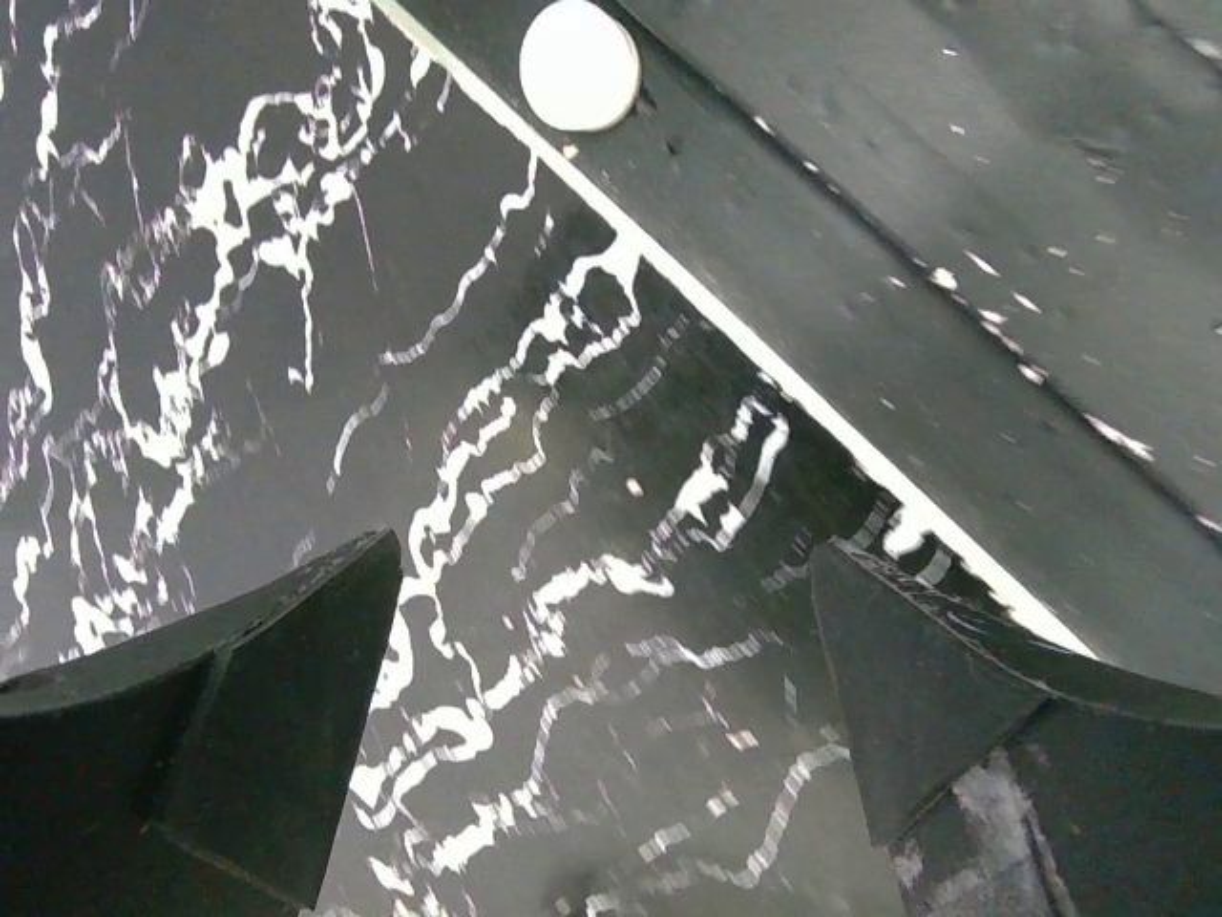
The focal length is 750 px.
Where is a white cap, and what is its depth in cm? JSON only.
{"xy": [579, 65], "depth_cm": 20.3}
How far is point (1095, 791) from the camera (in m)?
0.069
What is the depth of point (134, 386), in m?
0.315
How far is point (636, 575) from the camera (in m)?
0.232
